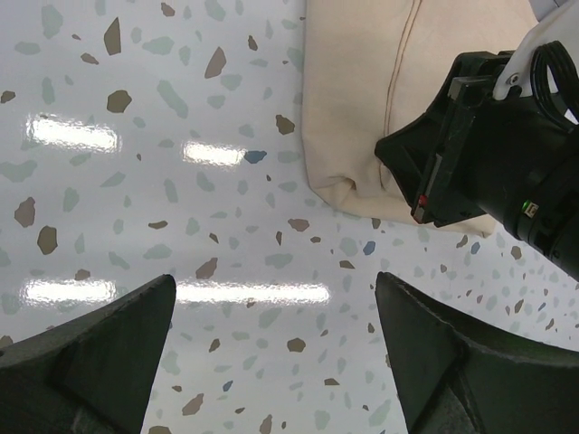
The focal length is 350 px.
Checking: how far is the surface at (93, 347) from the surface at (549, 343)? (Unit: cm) 57.2
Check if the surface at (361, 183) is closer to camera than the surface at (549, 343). Yes.
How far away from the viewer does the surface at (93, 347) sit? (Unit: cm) 8.5
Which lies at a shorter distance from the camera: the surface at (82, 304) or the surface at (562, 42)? surface at (562, 42)
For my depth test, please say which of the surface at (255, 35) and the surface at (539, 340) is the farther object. surface at (539, 340)
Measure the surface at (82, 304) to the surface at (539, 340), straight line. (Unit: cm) 53.6
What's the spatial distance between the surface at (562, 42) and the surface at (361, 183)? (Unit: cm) 16.2
